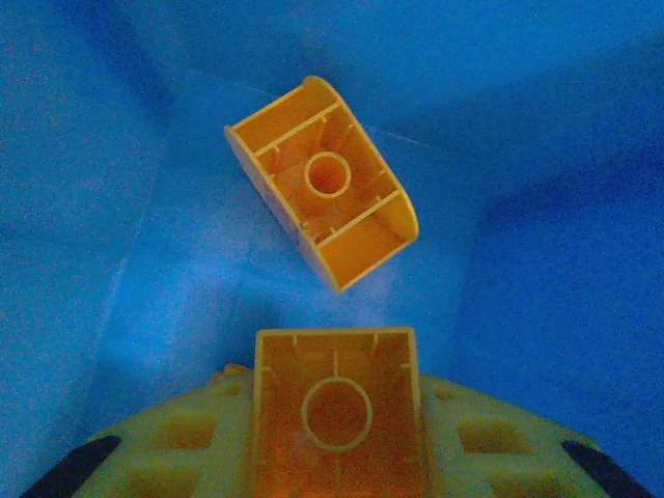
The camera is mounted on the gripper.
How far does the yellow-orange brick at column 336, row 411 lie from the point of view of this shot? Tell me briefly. Maybe 0.080 metres.
